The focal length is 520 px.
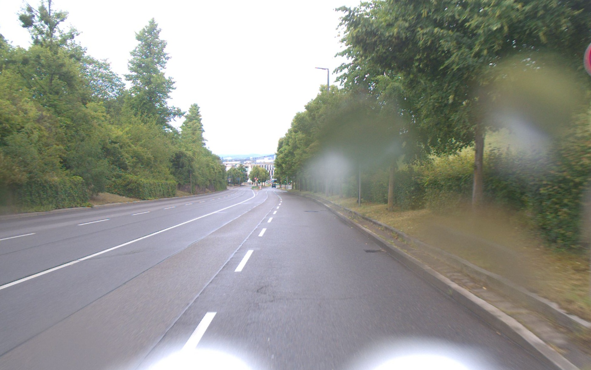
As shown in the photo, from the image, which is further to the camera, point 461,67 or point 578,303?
point 461,67

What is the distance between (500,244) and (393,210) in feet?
35.2

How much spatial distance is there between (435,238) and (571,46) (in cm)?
465

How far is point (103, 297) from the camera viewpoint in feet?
22.7

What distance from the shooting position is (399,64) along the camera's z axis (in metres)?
10.8

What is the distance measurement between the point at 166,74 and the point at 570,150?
4598 centimetres

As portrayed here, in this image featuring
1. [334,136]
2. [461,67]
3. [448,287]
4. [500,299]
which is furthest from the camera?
[334,136]

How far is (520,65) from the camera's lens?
8.86 meters

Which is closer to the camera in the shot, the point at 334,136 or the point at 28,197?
the point at 28,197

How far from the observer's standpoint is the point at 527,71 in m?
9.00

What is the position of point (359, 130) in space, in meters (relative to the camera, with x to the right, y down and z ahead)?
(2.70, -2.19, 21.74)

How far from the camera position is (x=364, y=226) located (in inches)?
677

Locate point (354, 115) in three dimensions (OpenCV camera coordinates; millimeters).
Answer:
(2240, -2526, 19559)

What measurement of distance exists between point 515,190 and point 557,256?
354 cm

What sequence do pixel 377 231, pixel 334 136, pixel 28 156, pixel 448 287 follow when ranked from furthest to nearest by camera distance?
pixel 334 136, pixel 28 156, pixel 377 231, pixel 448 287

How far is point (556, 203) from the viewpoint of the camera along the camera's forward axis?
8.48m

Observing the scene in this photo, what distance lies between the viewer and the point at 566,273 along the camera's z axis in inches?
265

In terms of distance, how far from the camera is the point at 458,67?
8800 mm

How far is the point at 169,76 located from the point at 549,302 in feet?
172

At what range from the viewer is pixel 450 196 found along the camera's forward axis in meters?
14.7

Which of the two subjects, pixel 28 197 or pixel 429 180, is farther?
pixel 28 197

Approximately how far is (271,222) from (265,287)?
12.5 meters

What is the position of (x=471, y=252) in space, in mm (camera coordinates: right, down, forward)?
(3123, 1132, 9108)
